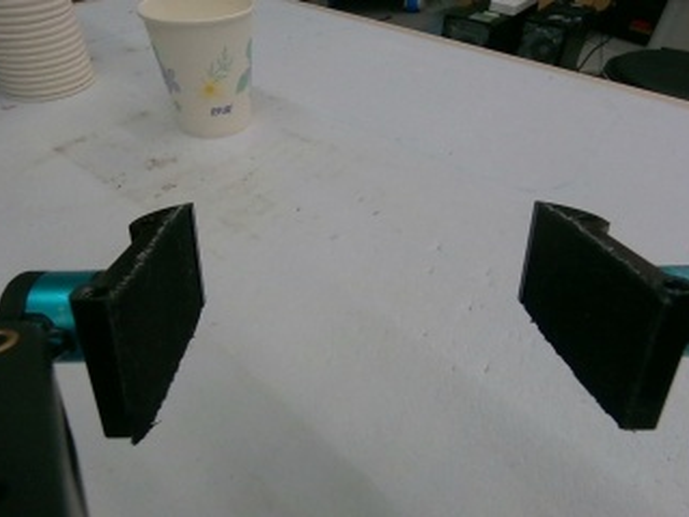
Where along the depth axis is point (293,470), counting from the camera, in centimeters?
16.1 cm
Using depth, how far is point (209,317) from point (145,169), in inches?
5.5 in
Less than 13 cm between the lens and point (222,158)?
no
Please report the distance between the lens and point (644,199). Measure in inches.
11.4 in
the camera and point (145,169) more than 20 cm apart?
yes
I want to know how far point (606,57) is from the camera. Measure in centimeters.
209.7 cm
